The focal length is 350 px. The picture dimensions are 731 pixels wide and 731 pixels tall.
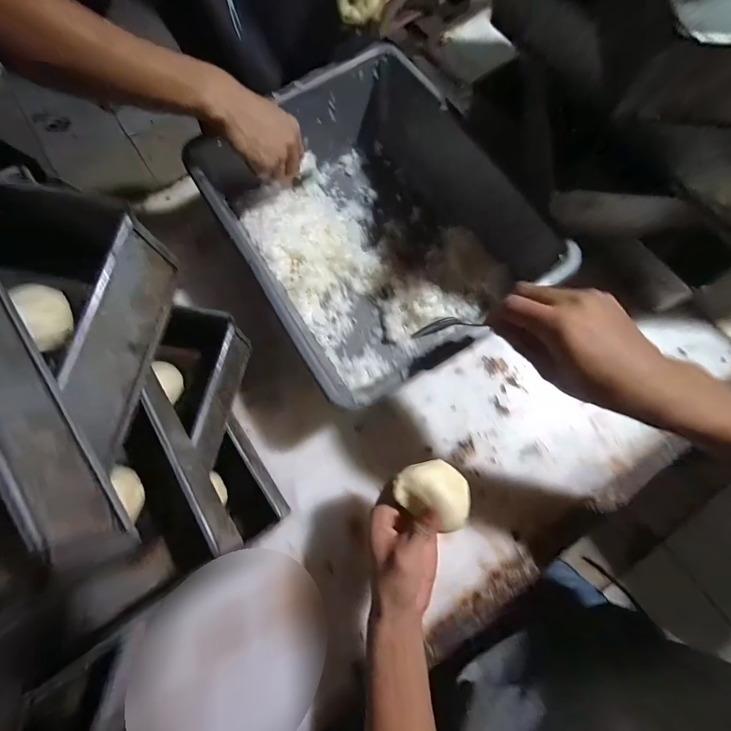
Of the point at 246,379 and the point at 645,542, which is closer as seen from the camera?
the point at 246,379

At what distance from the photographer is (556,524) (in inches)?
17.33

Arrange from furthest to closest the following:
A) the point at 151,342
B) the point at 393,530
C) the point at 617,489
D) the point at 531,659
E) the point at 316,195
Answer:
the point at 316,195 → the point at 617,489 → the point at 531,659 → the point at 393,530 → the point at 151,342

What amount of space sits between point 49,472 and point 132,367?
0.388 feet

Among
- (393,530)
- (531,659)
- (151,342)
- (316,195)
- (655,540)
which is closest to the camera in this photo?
(151,342)

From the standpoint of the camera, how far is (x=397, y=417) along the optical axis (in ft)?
1.467

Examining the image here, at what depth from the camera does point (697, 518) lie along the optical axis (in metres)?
1.191

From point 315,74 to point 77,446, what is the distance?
0.501m

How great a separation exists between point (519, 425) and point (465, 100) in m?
0.498

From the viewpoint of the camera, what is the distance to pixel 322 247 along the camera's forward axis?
488 mm

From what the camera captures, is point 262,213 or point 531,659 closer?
point 531,659

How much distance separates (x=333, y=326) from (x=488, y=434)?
0.249 meters

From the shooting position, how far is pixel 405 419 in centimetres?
45.0

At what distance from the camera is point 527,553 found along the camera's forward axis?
0.419 m

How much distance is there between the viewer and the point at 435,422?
0.457m

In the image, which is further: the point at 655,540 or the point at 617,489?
the point at 655,540

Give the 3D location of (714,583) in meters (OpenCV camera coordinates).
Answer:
(1.146, 0.715, 1.161)

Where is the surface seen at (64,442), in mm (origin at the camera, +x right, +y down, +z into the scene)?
(-140, 36, 164)

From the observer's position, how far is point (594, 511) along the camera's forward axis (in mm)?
435

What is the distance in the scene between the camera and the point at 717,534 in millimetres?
1176

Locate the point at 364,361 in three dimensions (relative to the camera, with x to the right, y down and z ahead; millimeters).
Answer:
(-1, -5, 469)

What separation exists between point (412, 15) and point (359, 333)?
5.369 ft

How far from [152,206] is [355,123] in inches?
12.99
